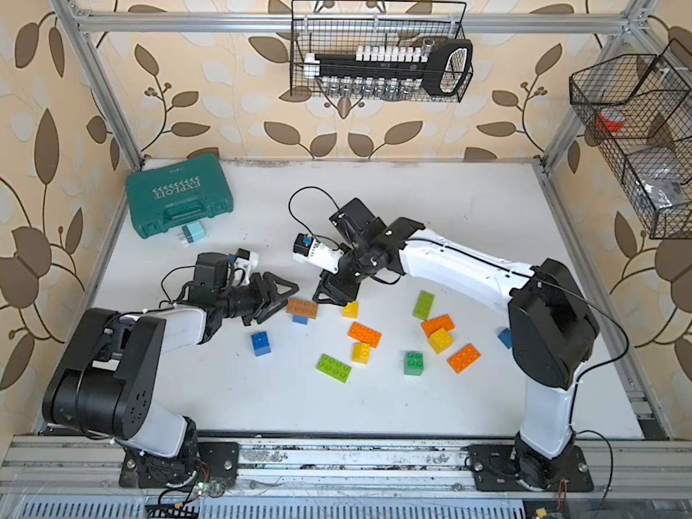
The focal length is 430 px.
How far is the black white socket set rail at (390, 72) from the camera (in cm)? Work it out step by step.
Edge pixels: (388, 45), (392, 99)
Actual size: about 11.0 cm
Size in pixels = sqrt((392 - 388)^2 + (99 - 45)^2) = 54 px
Distance = focal length * actual size / size in pixels = 430 * 11.0 / 54 = 87.6 cm
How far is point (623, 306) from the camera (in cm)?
97.5
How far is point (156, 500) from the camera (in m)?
0.728
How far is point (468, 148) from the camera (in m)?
1.245
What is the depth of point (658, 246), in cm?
88.0
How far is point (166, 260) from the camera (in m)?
1.064
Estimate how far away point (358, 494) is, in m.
0.730
